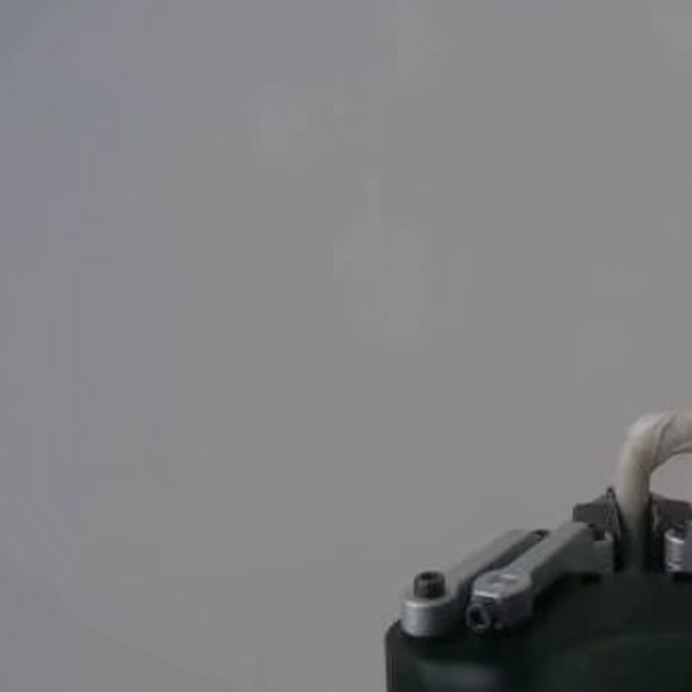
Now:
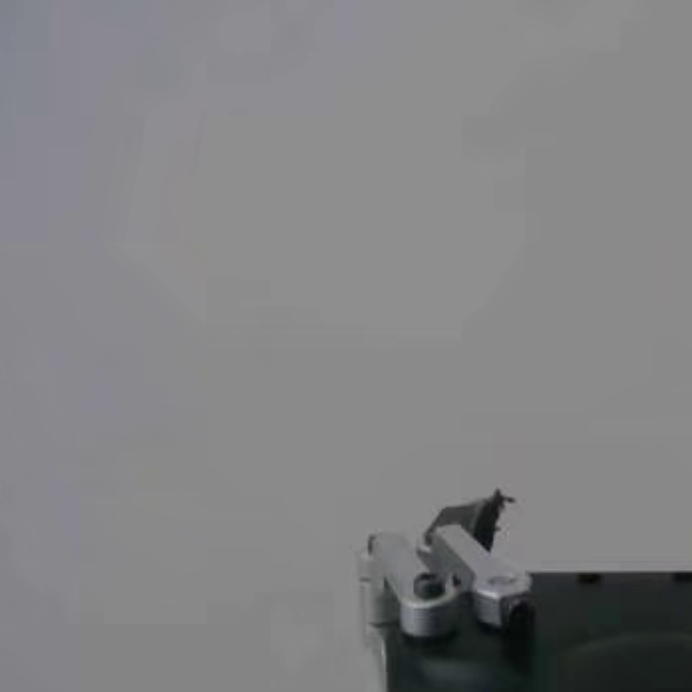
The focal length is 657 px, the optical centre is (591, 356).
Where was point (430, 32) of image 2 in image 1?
[195, 149]
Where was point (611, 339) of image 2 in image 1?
[489, 427]
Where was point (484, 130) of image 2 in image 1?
[284, 240]
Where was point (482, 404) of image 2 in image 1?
[368, 542]
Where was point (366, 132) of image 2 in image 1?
[158, 280]
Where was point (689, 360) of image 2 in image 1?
[581, 425]
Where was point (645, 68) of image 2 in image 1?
[441, 119]
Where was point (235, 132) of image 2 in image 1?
[12, 322]
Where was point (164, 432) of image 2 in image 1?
[27, 678]
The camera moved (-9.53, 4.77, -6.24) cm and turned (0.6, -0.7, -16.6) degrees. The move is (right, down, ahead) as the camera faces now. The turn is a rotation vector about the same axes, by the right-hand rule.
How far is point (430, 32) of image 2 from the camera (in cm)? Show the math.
Match in image 1: (195, 149)
Lens distortion: small
Corrected for the turn = (195, 149) rotated by (-0.6, 0.7, 16.6) degrees = (281, 56)
Parallax in x = 281 − 430 = -149 px
Pixels from centre = 281 − 591 = -310 px
Depth = (focal length × move right − pixels from centre × move ahead) / parallax = (657 × (-9.53) − (-310) × (-6.24)) / (-149) = (-6261.21 − 1934.4) / (-149) = -8195.61 / (-149) = 55.0 cm
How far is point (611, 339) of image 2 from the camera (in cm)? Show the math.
Match in image 1: (489, 427)
Lens distortion: small
Corrected for the turn = (489, 427) rotated by (-0.6, 0.7, 16.6) degrees = (480, 403)
Parallax in x = 480 − 611 = -131 px
Pixels from centre = 480 − 591 = -111 px
Depth = (focal length × move right − pixels from centre × move ahead) / parallax = (657 × (-9.53) − (-111) × (-6.24)) / (-131) = (-6261.21 − 692.64) / (-131) = -6953.85 / (-131) = 53.1 cm
